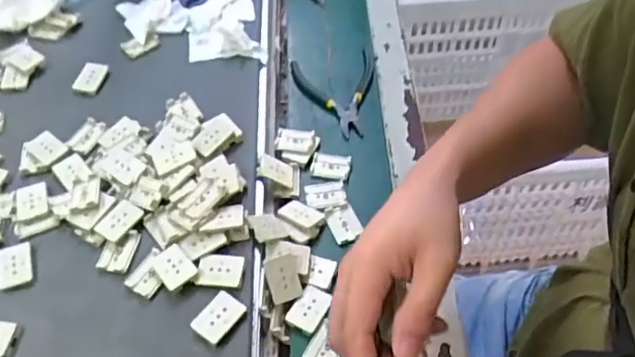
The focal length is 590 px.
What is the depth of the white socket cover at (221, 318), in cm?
45.7
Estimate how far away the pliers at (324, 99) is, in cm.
64.4
